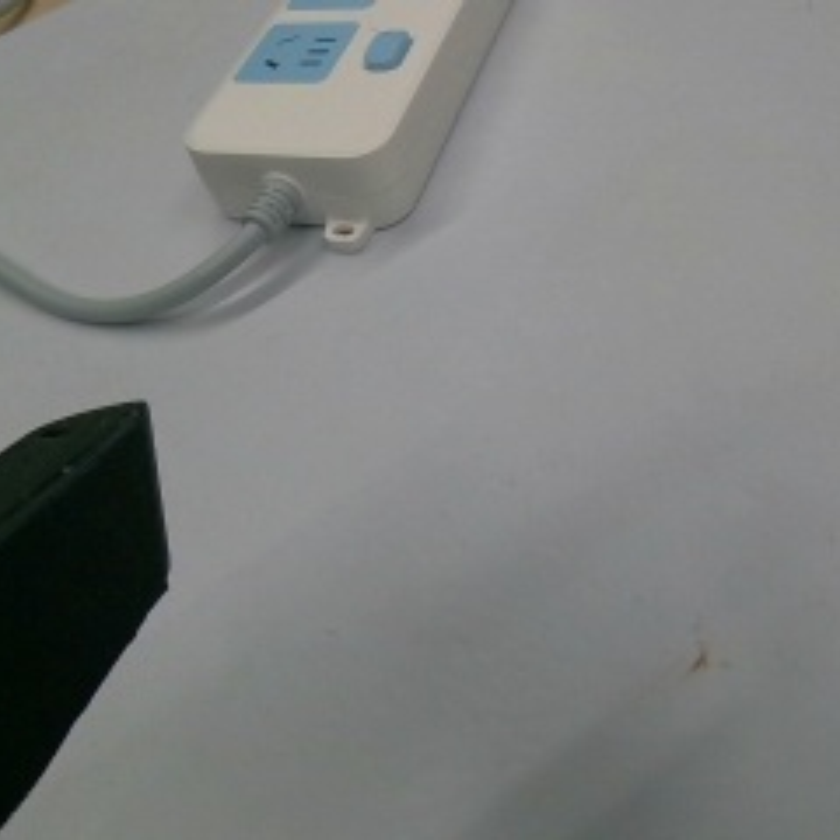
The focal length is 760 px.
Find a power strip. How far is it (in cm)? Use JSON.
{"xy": [334, 110], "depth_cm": 22.6}
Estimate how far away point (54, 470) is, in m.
0.07
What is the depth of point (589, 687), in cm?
15.1
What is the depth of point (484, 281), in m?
0.22
